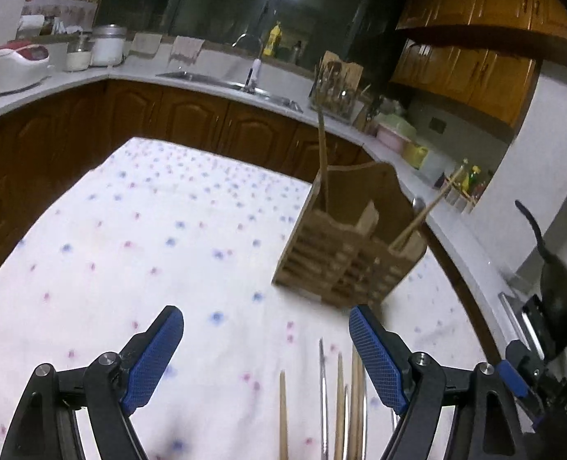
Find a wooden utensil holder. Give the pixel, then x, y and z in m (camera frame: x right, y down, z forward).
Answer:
[348,240], at (0.069, 0.010, 0.263)

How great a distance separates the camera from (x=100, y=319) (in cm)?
18.5

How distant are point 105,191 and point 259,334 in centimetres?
31.0

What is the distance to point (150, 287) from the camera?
23.8 centimetres

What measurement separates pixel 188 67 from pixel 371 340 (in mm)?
1859

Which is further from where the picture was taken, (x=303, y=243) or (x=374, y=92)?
(x=374, y=92)

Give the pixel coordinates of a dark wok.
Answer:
(564, 298)

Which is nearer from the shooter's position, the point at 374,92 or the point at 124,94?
the point at 124,94

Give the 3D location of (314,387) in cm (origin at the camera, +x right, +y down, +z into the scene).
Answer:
(3.4, 15.9, 22.1)

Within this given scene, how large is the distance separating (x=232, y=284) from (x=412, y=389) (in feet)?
0.82

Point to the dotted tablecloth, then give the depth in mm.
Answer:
(145,233), 292 mm

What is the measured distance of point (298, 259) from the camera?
11.42 inches

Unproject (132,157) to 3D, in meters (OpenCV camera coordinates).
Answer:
(-0.292, -0.146, 0.419)

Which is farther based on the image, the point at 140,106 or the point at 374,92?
the point at 374,92

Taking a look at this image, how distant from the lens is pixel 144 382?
0.216 ft

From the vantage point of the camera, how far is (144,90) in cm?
100.0

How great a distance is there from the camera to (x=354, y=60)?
1536 mm

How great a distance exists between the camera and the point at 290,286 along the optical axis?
31.9 cm

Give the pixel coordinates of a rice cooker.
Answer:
(14, 67)

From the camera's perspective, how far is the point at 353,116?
158.7cm

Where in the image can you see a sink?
(230, 84)

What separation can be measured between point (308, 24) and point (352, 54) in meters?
0.39
